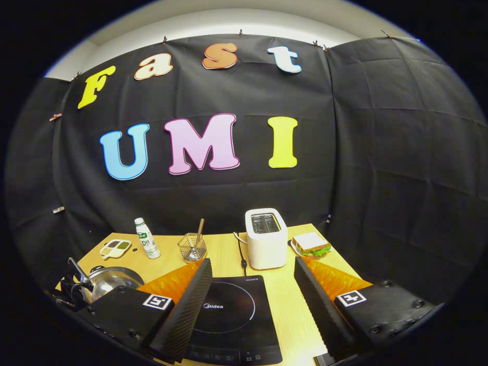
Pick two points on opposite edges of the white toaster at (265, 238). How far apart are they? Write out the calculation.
Physical size ≈ 12.2 cm
Edges: (247, 240), (287, 236)
Apparent size = √((287 - 247)² + (240 - 236)²) = 40 px
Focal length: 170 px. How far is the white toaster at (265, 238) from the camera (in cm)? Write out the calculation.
Depth = focal length × physical size / apparent size = 170 × 12.2 / 40 = 51.9 cm
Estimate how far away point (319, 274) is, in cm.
9.9
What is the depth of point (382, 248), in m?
0.673
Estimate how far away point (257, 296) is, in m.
0.348
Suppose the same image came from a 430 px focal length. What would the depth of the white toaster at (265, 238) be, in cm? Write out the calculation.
Depth = focal length × physical size / apparent size = 430 × 12.2 / 40 = 131.2 cm
